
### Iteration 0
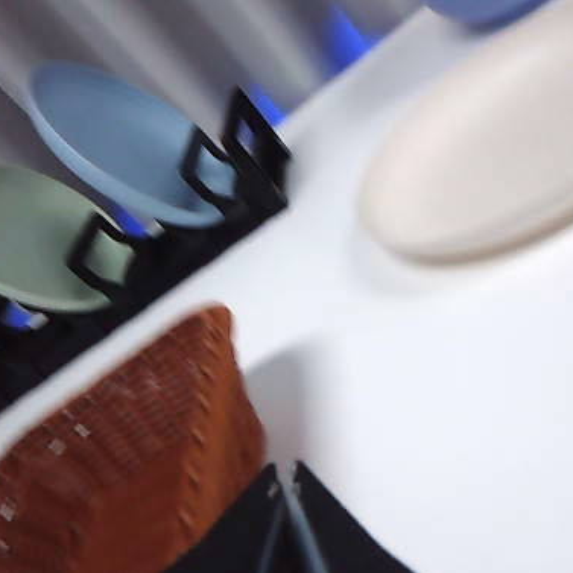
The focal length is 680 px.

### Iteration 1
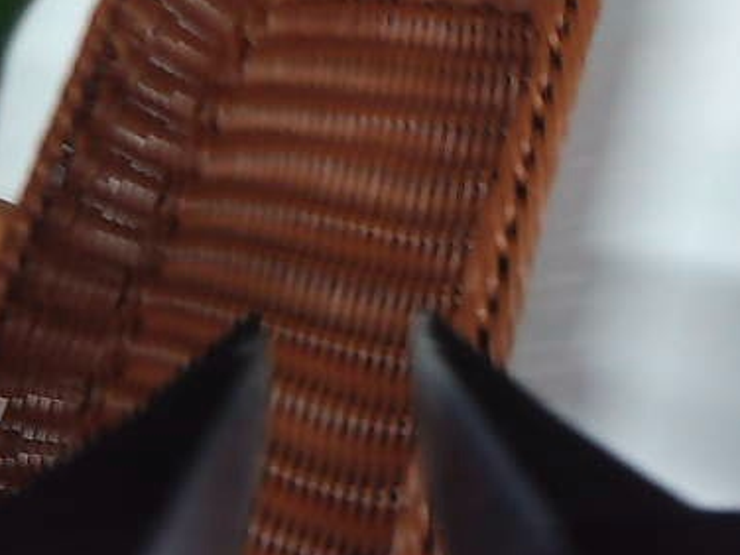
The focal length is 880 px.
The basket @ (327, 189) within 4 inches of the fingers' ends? no
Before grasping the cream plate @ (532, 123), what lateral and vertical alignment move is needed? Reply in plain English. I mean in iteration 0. Correction is 5.8 inches right and 1.9 inches up.
